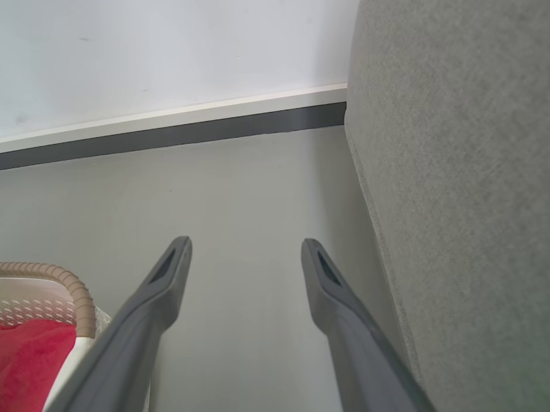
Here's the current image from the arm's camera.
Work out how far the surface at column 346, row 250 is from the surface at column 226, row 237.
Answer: ~15.9 cm
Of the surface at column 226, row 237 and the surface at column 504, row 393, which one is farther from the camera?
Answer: the surface at column 226, row 237
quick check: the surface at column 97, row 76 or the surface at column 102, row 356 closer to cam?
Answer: the surface at column 102, row 356
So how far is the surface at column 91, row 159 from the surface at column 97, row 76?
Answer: ~15.9 cm
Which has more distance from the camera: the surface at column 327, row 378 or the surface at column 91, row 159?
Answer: the surface at column 91, row 159
